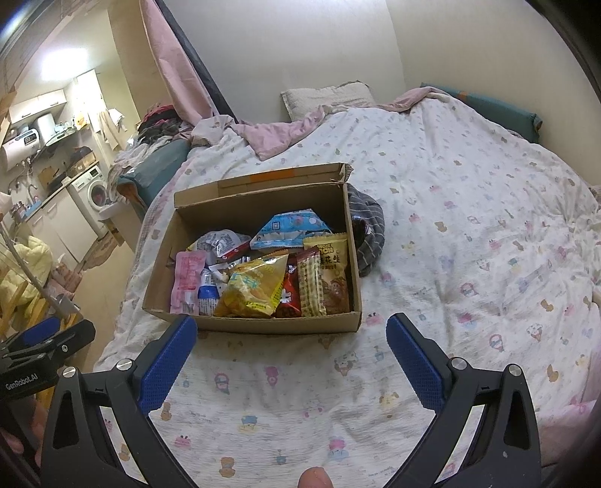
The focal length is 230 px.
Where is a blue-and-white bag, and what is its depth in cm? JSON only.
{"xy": [291, 231], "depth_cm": 31.0}
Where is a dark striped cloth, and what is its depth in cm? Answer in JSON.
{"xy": [370, 233], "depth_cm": 32.5}
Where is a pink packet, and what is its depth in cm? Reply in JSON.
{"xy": [186, 278], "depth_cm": 32.3}
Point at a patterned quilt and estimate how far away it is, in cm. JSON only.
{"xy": [470, 225], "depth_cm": 32.4}
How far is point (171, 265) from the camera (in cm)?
33.6
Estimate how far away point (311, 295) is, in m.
0.264
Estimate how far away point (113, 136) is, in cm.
204.4
